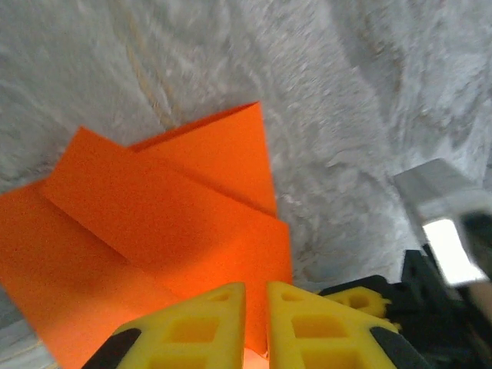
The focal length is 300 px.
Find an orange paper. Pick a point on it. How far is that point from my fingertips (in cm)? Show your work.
Where the fingertips would meet: at (254, 298), depth ≈ 9.3 cm
Orange paper: at (197, 238), depth ≈ 10.8 cm
Ahead = object depth − fingertip depth = 10.8 − 9.3 = 1.5 cm
Right of the fingertips ≈ -2.0 cm
Down from the fingertips ≈ -1.6 cm
Total distance = √(ahead² + right² + down²) = √(1.5² + (-2.0)² + (-1.6)²) = 3.0 cm
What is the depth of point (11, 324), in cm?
8.0
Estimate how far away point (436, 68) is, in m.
0.255
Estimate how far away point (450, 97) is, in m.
0.297
